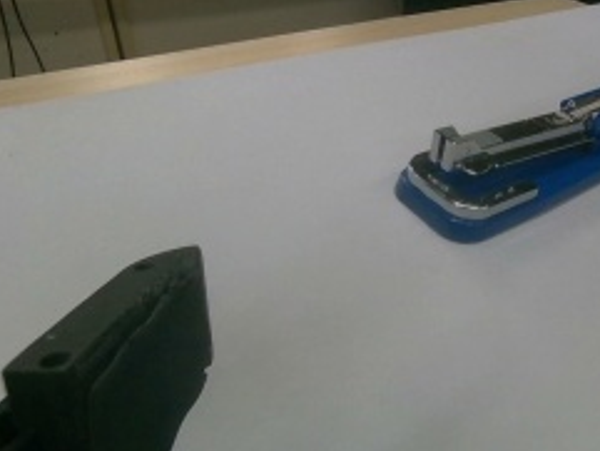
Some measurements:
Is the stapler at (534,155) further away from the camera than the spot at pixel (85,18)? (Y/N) N
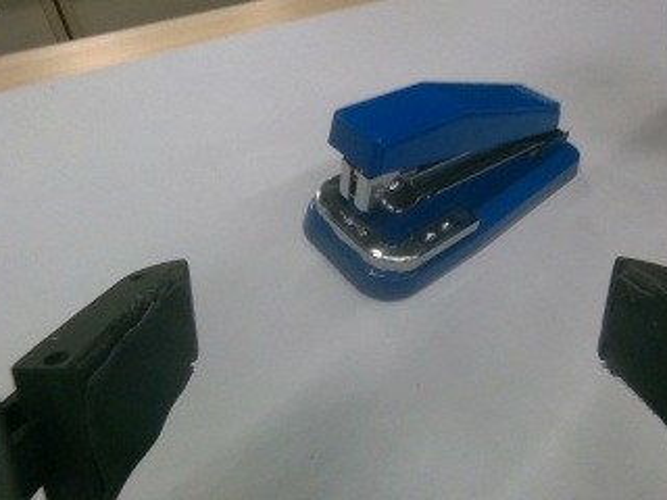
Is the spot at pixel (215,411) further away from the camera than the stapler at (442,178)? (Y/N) N
